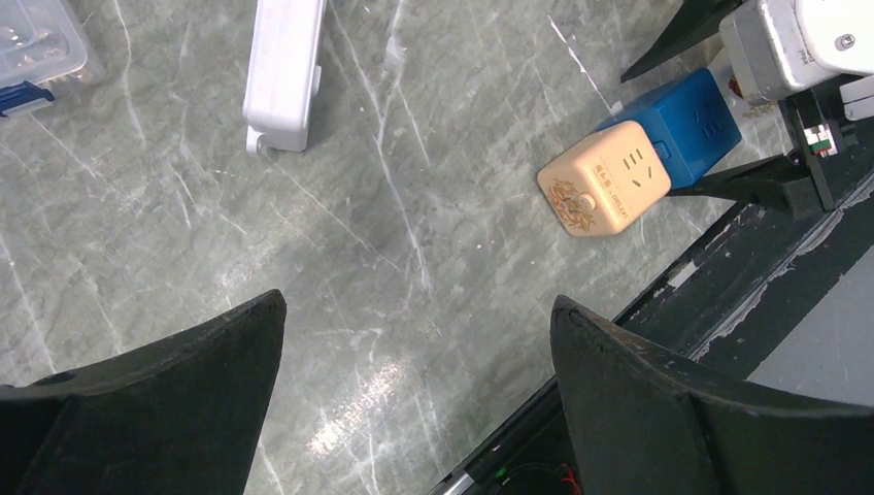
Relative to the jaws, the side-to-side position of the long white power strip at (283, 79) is 0.069 metres left.
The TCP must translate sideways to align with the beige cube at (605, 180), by 0.111 metres right.
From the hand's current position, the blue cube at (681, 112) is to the right.
